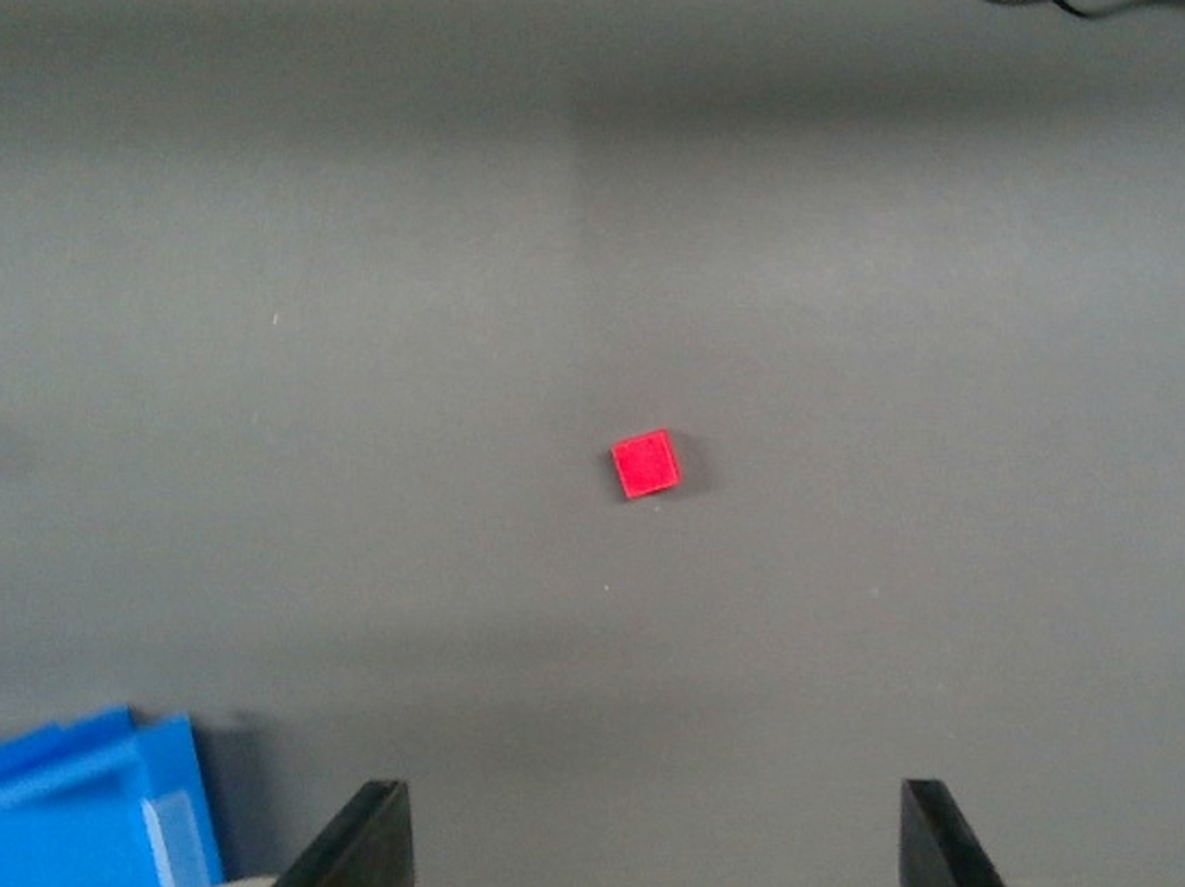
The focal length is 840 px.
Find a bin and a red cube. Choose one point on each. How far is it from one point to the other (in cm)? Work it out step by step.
Bin: at (98, 808), depth ≈ 59.0 cm
Red cube: at (646, 467), depth ≈ 57.4 cm
Gap in the image plane ≈ 46.1 cm
Depth gap = 59.0 − 57.4 = 1.6 cm
Straight-line distance = √(gap in the image plane² + depth gap²) = √(46.1² + 1.6²) = 46.1 cm
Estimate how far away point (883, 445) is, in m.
0.576
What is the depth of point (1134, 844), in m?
0.612
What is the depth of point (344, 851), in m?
0.124
